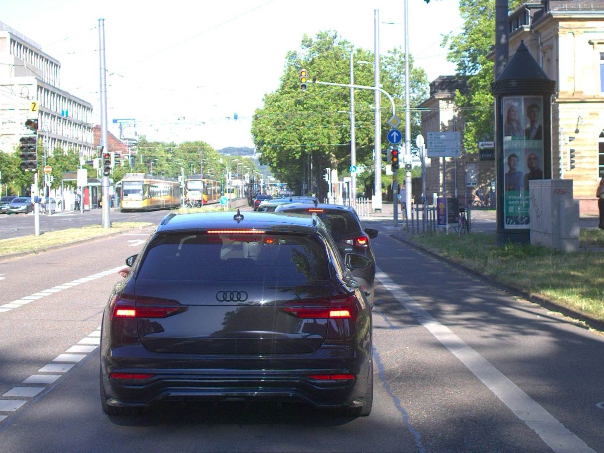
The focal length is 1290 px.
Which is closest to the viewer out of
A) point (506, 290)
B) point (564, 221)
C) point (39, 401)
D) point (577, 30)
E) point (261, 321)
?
point (261, 321)

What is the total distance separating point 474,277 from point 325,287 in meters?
17.4

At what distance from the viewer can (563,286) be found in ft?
67.5

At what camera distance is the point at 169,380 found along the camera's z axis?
8.20m

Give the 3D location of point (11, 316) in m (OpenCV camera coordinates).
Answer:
(-3.71, 1.14, 16.46)

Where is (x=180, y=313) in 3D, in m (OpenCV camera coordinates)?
(-0.78, 0.55, 8.26)

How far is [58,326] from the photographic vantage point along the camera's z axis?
15.1 metres

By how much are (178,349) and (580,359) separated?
5732 millimetres

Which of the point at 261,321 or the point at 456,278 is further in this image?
the point at 456,278

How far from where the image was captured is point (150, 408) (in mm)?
8043

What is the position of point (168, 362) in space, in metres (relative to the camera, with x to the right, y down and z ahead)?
(-0.85, 0.86, 8.21)

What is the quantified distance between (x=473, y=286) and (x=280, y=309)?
15520mm

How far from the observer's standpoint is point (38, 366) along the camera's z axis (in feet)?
38.7

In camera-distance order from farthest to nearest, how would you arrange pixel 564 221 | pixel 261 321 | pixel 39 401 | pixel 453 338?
1. pixel 564 221
2. pixel 453 338
3. pixel 39 401
4. pixel 261 321

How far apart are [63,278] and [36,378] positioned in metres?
12.5

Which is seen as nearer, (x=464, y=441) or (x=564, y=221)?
(x=464, y=441)

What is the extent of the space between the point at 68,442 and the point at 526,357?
5.85 meters

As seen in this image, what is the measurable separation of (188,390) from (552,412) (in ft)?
9.39

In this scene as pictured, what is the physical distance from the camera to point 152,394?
26.7 feet

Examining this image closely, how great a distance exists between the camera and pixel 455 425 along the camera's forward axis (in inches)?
354

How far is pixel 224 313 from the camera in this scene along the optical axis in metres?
8.16

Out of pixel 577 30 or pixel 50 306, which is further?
pixel 577 30

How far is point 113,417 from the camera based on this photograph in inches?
346
